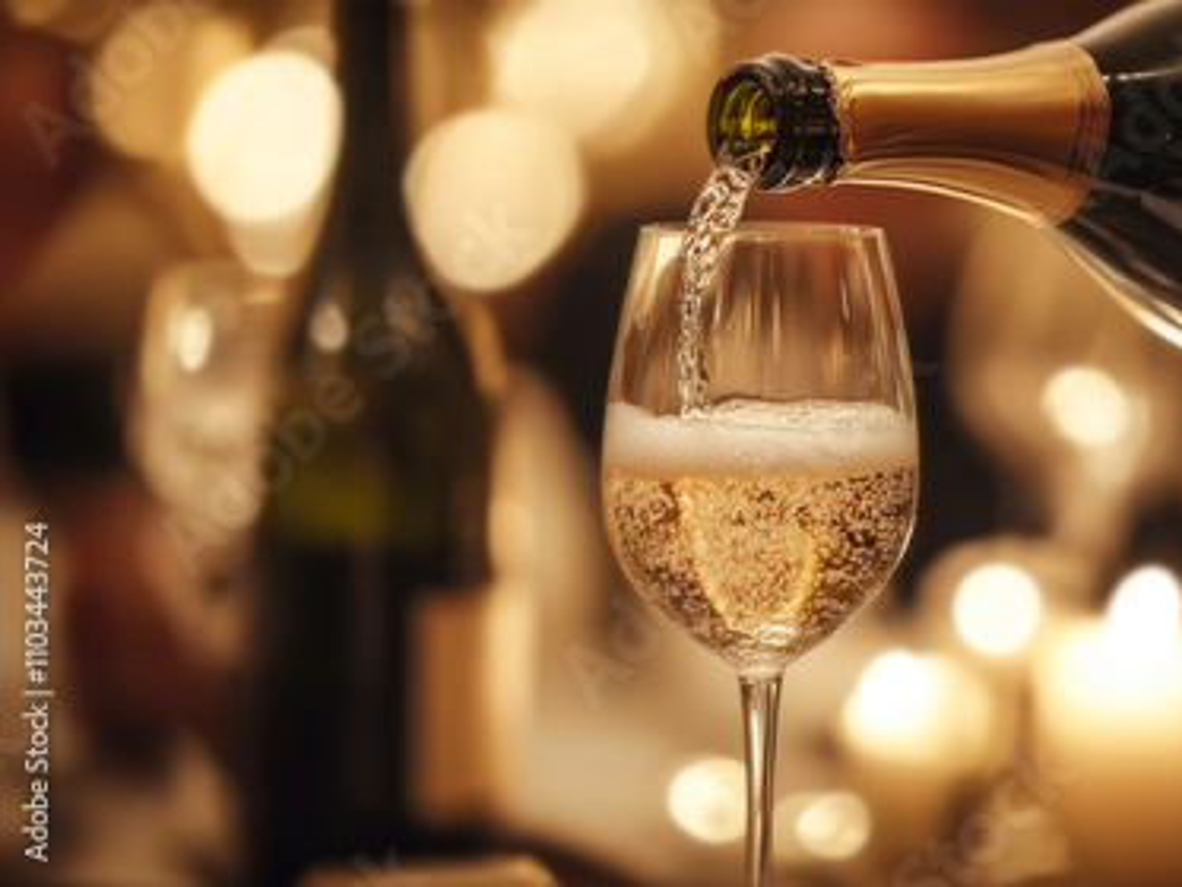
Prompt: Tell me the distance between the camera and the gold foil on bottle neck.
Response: about 724mm

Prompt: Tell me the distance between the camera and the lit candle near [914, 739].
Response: about 890mm

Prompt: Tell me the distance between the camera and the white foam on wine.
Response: about 709mm

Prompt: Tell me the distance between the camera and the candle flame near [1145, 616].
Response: about 900mm

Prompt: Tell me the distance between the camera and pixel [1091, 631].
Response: about 899mm

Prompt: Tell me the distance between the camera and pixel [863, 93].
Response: about 698mm

